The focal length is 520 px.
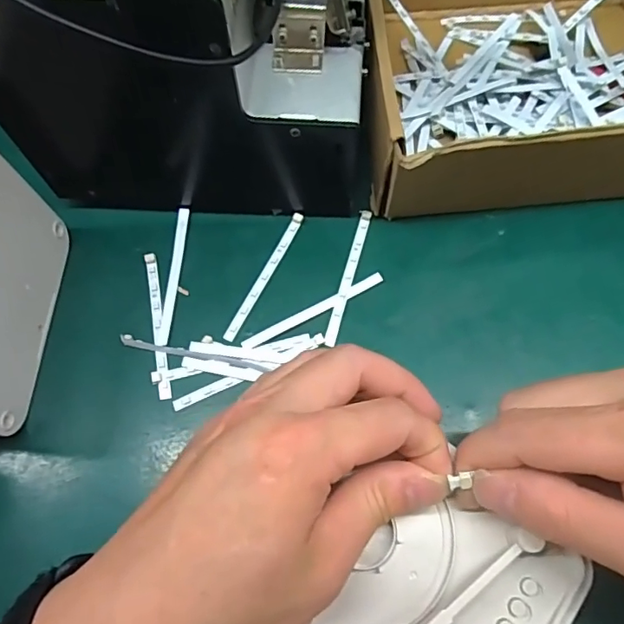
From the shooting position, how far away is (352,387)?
0.207 meters

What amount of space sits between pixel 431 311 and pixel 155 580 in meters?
0.194

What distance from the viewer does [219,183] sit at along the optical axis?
0.333 meters

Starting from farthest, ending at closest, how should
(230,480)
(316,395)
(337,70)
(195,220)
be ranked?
(195,220), (337,70), (316,395), (230,480)

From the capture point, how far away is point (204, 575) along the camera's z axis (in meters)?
0.152

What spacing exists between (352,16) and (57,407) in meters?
0.265

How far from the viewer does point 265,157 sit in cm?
33.9

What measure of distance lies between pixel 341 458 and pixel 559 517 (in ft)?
0.253

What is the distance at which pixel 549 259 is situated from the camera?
0.303m

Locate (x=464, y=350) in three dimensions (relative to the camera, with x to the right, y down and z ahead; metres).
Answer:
(0.083, 0.021, 0.283)

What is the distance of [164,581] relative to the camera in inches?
6.08

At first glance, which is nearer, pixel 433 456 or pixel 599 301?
pixel 433 456

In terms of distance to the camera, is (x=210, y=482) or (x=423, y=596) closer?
(x=210, y=482)

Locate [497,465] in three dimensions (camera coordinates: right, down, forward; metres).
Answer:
(0.068, 0.057, 0.191)

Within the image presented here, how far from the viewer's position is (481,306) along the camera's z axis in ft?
0.959

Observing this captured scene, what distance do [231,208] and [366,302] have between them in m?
0.105

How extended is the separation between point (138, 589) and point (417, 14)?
0.393m

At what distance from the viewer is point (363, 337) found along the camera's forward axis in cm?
28.5

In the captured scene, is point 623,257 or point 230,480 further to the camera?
point 623,257

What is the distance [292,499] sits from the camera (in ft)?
0.536

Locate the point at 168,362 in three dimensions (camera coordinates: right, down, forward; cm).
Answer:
(-8.0, 2.8, 28.8)

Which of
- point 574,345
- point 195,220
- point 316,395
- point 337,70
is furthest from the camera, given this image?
point 195,220

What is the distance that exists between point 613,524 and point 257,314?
0.638 feet
